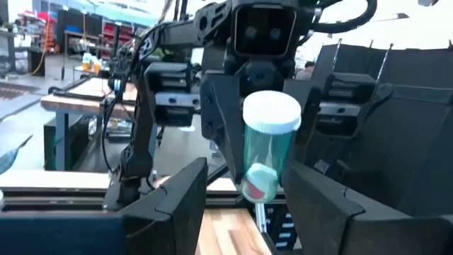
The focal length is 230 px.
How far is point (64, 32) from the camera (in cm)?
478.4
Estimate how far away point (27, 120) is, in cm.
287.2
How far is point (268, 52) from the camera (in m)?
0.196
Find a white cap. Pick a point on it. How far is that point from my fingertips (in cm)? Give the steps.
Where the fingertips would meet: pixel (249, 169), depth ≈ 11.0 cm
White cap: pixel (271, 112), depth ≈ 10.0 cm
Ahead = object depth − fingertip depth = 10.0 − 11.0 = -1.0 cm
Right of the fingertips ≈ 0.9 cm
Down from the fingertips ≈ -2.7 cm
Distance = √(ahead² + right² + down²) = √((-1.0)² + 0.9² + (-2.7)²) = 3.0 cm
